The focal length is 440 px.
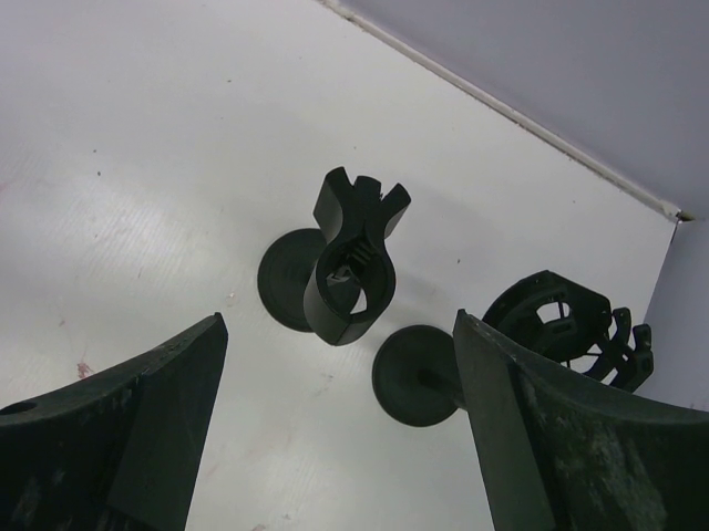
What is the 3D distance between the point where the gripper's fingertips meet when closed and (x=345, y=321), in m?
0.07

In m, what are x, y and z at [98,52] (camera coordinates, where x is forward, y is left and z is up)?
(0.442, 0.267, 0.222)

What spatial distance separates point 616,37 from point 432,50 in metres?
0.20

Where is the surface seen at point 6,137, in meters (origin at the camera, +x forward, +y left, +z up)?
(0.416, 0.340, 0.126)

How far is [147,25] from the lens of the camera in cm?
45.6

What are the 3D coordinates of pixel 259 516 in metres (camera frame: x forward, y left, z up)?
(0.436, 0.099, -0.252)

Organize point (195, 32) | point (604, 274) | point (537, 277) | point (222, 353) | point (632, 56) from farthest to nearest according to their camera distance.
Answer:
point (604, 274), point (195, 32), point (632, 56), point (537, 277), point (222, 353)

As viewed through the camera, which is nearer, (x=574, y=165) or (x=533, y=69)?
(x=533, y=69)

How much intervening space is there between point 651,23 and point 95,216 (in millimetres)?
551

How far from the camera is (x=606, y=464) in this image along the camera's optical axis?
5.8 cm

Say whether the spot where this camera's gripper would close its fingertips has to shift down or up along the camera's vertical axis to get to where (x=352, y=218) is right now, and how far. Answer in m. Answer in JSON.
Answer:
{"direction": "up", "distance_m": 0.047}

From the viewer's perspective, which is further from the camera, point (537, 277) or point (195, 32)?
point (195, 32)

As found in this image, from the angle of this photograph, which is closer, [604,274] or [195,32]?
[195,32]

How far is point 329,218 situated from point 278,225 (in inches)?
8.53

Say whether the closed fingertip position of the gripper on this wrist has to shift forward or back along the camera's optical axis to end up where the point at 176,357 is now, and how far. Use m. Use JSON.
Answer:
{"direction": "back", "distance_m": 0.041}

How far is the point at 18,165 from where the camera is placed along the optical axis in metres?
0.42

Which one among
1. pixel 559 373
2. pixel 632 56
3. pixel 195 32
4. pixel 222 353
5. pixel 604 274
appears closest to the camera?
pixel 559 373

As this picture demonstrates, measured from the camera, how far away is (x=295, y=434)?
0.45 metres

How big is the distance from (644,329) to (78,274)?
47.7 centimetres

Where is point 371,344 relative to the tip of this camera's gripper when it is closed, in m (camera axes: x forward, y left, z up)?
(0.329, -0.022, -0.065)

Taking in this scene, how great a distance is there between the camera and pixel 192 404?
117mm

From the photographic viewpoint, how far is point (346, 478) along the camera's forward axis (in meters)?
0.46

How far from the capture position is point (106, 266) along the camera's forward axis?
0.43 metres

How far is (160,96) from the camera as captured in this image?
0.45m

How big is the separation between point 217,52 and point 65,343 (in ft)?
1.11

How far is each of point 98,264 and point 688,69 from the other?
60.1 centimetres

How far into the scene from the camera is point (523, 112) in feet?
1.81
